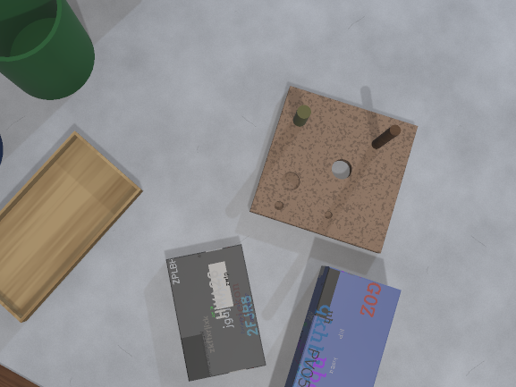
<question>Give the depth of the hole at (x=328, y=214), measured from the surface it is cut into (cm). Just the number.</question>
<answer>0.3</answer>
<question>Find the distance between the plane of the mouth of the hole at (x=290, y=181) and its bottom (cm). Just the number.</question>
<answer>0.3</answer>
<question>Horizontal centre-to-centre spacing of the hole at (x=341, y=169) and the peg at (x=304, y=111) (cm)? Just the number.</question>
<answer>5.1</answer>
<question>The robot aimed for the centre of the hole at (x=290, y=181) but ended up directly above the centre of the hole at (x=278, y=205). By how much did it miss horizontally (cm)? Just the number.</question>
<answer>2.1</answer>
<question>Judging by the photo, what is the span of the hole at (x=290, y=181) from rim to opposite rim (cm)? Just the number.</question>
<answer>1.5</answer>
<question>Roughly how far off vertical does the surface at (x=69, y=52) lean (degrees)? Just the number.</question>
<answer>0</answer>
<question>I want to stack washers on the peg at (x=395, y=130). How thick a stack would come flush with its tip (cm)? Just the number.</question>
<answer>5.4</answer>
